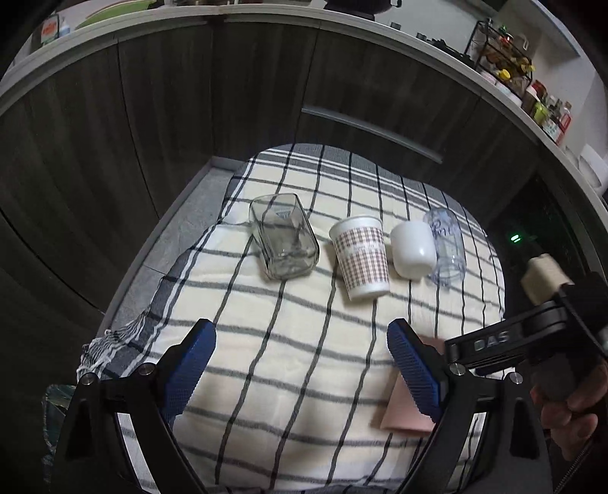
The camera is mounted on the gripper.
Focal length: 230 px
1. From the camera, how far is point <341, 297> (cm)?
28.9 centimetres
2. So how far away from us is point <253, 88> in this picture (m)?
0.691 metres
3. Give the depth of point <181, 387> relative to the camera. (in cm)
6.9 centimetres
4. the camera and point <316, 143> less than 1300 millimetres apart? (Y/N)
Y
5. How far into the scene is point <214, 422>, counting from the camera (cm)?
18.0 centimetres
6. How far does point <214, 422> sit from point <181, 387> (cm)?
16.7 centimetres
